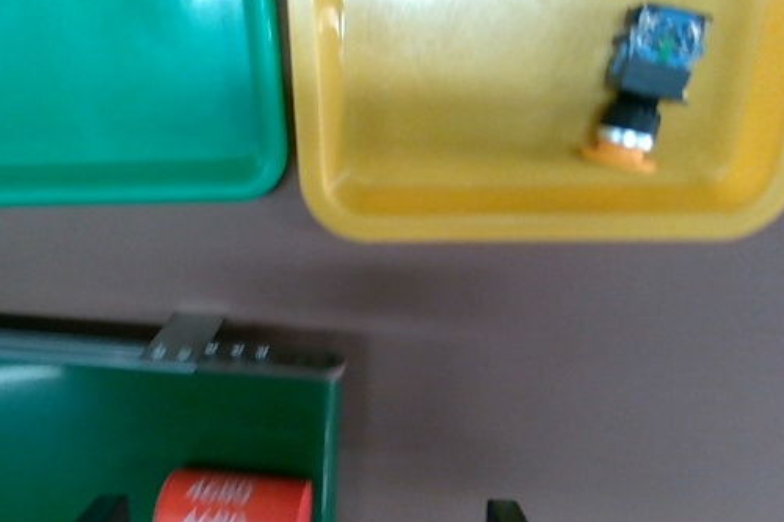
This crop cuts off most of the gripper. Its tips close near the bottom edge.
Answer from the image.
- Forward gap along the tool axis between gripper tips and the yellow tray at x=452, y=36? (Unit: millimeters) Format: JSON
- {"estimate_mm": 183}
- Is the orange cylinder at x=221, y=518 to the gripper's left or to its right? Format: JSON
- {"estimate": "left"}
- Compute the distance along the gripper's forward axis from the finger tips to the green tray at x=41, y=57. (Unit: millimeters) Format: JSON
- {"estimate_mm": 205}
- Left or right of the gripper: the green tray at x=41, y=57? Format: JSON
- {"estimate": "left"}
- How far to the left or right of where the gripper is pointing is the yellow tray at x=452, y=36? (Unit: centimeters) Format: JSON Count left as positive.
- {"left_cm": -6.6}
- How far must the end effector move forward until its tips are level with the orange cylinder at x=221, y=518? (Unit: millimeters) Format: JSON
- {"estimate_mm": 177}
